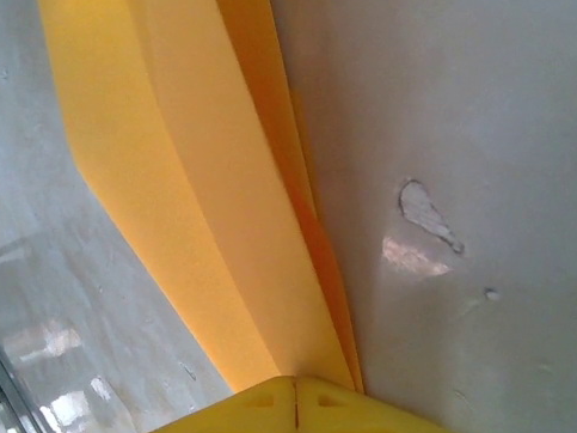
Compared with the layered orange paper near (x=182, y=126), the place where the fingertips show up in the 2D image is lower.
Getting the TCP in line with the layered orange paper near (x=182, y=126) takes 25 mm left and 47 mm up.
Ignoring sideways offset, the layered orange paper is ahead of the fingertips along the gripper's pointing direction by 35 mm.
